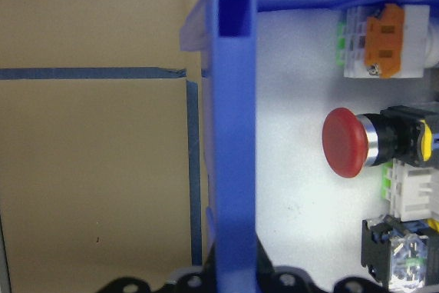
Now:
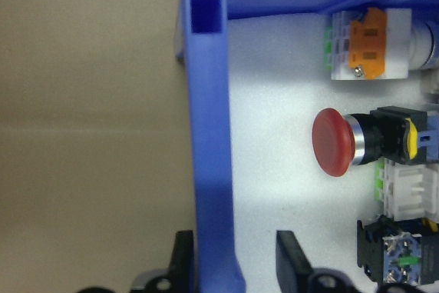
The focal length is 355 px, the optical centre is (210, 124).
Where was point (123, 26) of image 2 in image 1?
out of view
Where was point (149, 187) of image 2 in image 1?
out of view
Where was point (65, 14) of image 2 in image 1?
out of view
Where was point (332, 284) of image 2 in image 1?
on the gripper
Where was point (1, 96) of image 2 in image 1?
out of view
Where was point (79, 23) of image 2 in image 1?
out of view
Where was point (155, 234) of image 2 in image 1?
out of view
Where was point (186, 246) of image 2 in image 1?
on the gripper
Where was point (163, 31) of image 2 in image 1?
out of view
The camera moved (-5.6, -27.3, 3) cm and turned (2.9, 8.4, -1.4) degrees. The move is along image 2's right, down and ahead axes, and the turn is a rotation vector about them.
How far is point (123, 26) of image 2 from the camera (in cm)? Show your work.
Match in image 1: out of view, so can't triangulate
Depth by eye ≈ 22.6 cm
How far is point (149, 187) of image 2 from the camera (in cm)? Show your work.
Match in image 1: out of view, so can't triangulate
Depth by eye ≈ 24.2 cm
